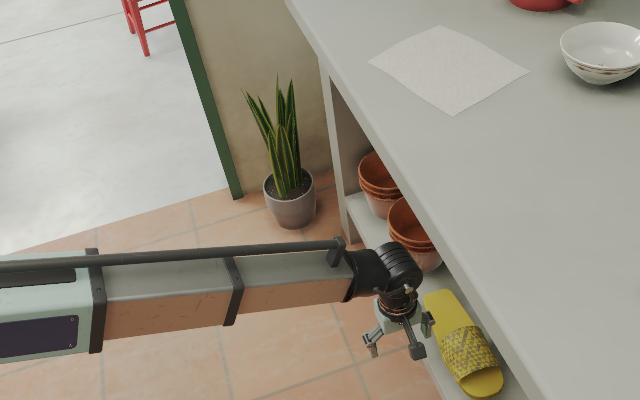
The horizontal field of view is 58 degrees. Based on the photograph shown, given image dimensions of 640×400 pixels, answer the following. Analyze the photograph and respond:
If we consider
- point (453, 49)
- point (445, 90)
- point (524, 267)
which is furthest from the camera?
point (453, 49)

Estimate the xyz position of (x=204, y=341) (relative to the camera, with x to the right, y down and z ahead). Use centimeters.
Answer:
(-29.6, 36.2, 147.9)

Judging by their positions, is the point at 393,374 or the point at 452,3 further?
the point at 393,374

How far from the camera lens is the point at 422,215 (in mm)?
717

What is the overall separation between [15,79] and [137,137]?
831 mm

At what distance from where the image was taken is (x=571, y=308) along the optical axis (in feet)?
1.89

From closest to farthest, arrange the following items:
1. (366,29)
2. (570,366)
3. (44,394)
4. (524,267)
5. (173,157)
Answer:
(570,366) < (524,267) < (366,29) < (44,394) < (173,157)

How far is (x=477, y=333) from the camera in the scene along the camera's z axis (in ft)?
3.69

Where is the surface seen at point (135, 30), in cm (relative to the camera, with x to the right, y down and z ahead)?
(-85.4, -78.5, 267.5)

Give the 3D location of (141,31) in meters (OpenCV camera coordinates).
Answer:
(-0.753, -0.711, 2.438)

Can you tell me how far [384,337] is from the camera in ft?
4.67

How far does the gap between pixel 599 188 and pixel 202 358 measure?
106.7 centimetres

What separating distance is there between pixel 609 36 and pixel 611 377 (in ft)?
1.75

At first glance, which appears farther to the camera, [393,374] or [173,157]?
[173,157]

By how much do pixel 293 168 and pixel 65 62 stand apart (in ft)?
5.04

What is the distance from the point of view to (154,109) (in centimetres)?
223.7

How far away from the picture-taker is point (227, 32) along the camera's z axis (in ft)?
4.78

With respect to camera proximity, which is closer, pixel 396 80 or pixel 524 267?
pixel 524 267

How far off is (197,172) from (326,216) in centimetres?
50.2

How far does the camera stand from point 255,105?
149.3 centimetres

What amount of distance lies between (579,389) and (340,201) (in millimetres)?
1092

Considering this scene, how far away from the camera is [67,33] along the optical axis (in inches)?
109.27

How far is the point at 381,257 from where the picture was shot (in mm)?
925
